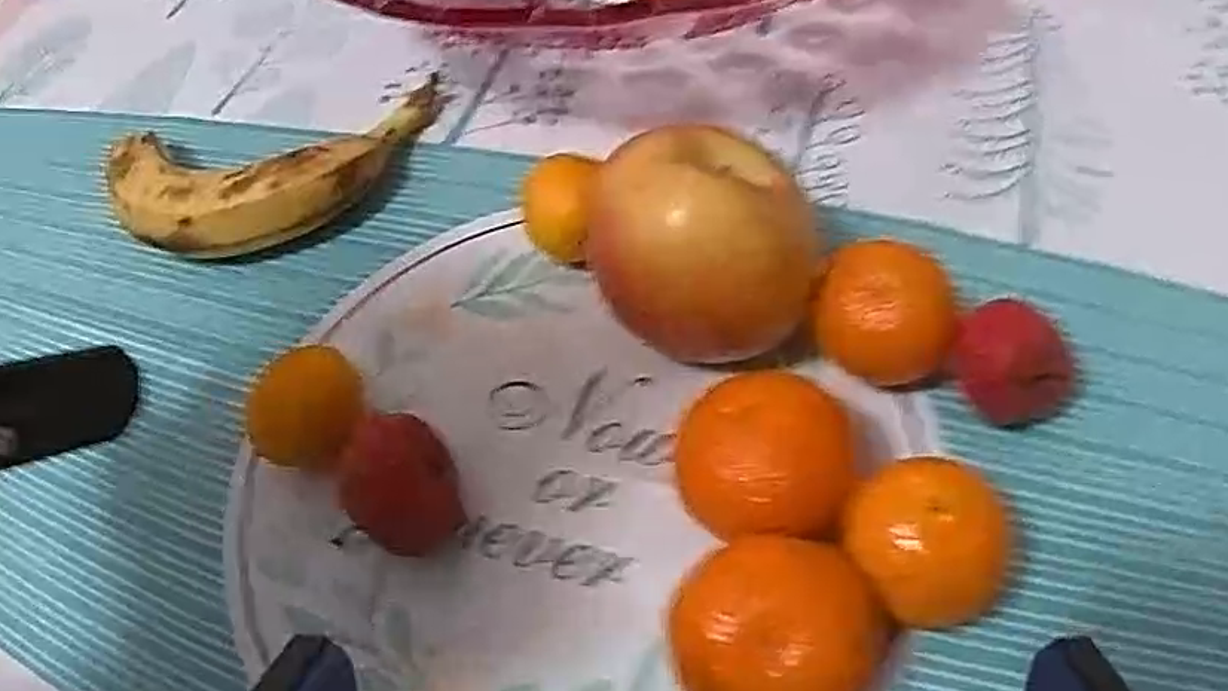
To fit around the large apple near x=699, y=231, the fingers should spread 5.8 cm.
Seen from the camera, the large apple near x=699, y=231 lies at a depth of 21.5 cm.
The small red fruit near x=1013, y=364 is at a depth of 22.2 cm.
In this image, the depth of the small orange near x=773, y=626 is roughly 18.0 cm.
